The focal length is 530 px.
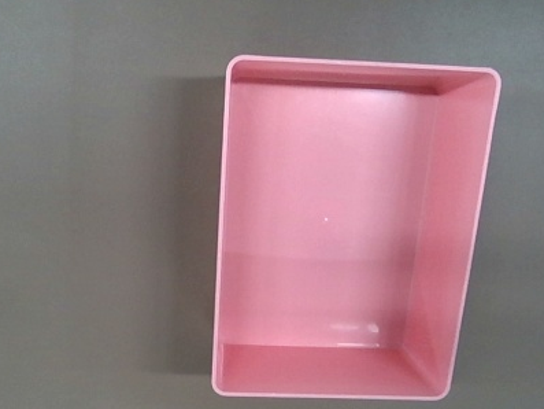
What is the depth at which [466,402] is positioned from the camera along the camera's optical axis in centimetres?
66.4

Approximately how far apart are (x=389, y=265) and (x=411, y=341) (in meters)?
0.092

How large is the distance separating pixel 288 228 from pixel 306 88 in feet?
0.493

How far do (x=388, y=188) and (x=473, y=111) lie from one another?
119 millimetres

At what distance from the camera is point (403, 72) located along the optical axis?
50.7 cm

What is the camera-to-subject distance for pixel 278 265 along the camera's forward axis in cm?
60.2

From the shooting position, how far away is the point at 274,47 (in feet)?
1.848

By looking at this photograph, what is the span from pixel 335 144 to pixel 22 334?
1.354 ft

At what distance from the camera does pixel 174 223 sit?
1.898 ft

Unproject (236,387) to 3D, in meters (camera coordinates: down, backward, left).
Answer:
(0.183, -0.517, 0.036)

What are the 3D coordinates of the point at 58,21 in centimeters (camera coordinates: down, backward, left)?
(-18.5, -52.8, 21.6)

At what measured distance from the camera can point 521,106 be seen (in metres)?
0.610

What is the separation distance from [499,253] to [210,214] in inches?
13.17

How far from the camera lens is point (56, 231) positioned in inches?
22.10

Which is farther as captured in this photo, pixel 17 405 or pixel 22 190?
pixel 17 405

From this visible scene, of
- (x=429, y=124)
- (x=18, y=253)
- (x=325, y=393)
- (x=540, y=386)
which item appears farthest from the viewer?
(x=540, y=386)

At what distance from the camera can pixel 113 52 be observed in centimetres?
54.1

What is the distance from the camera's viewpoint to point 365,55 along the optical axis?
578mm

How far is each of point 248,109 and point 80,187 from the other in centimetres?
19.9

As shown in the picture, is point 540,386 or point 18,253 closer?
point 18,253

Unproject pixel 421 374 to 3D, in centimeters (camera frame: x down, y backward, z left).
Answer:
(18.4, -58.2, -16.1)

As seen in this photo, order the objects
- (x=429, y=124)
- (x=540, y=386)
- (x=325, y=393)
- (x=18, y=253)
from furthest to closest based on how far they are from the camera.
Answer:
(x=540, y=386), (x=429, y=124), (x=18, y=253), (x=325, y=393)
